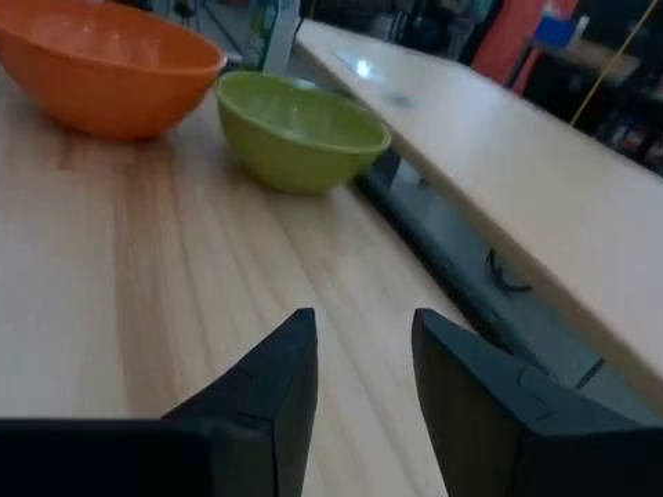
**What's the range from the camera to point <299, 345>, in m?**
Approximately 0.082 m

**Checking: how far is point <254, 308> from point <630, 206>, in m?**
Approximately 0.672 m

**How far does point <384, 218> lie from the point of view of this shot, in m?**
Approximately 0.502 m

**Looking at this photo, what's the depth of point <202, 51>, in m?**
Approximately 0.489 m

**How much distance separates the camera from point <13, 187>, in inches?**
Approximately 13.3 in

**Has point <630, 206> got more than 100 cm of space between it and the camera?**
No

